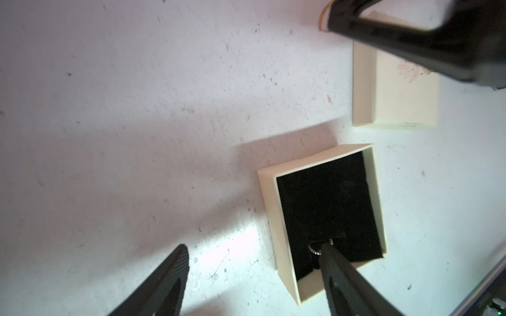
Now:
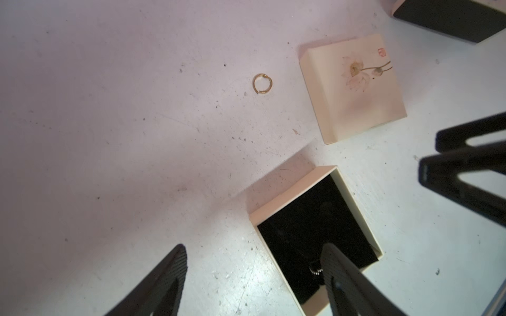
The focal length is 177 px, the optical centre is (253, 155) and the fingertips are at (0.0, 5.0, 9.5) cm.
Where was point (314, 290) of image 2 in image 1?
[306, 272]
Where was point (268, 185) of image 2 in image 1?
[285, 146]
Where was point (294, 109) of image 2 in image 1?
[334, 74]
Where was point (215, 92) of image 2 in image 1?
[259, 12]
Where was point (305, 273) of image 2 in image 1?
[303, 251]
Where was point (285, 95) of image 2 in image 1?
[330, 54]
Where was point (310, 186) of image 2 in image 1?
[338, 156]
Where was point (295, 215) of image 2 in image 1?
[310, 184]
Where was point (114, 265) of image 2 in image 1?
[69, 173]
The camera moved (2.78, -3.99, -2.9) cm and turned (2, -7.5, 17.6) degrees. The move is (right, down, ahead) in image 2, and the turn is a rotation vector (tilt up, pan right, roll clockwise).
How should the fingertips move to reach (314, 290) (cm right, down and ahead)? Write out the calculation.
Same point in image 1: (306, 272)
Lens distortion: small
With the camera's turn undone = (306, 272) rotated by (-2, 7.5, -17.6) degrees = (371, 262)
Parallax in x = 371 - 314 = 57 px
Pixels from centre = 371 - 253 = 118 px
Depth = (focal length * move right - pixels from centre * move ahead) / parallax = (177 * 2.78 - 118 * (-2.9)) / 57 = (492.06 - (-342.2)) / 57 = 834.26 / 57 = 14.6 cm
Right of the camera ≈ 5.0 cm
Down from the camera ≈ 10.5 cm
From the fingertips = (right, down, depth) - fingertips = (5.0, 10.5, 14.6) - (0.0, 5.0, 9.5) = (5.0, 5.5, 5.1) cm
Is that point where the fingertips would close? no
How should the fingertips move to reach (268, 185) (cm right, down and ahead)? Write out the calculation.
Same point in image 1: (285, 146)
Lens distortion: small
With the camera's turn undone = (285, 146) rotated by (-2, 7.5, -17.6) degrees = (306, 139)
Parallax in y = 139 - 185 = -46 px
Pixels from centre = 139 - 155 = -16 px
Depth = (focal length * move down - pixels from centre * move ahead) / parallax = (177 * (-3.99) - (-16) * (-2.9)) / (-46) = (-706.23 - 46.4) / (-46) = -752.63 / (-46) = 16.4 cm
Right of the camera ≈ 1.3 cm
Down from the camera ≈ 2.6 cm
From the fingertips = (right, down, depth) - fingertips = (1.3, 2.6, 16.4) - (0.0, 5.0, 9.5) = (1.3, -2.4, 6.9) cm
Is that point where the fingertips would close? no
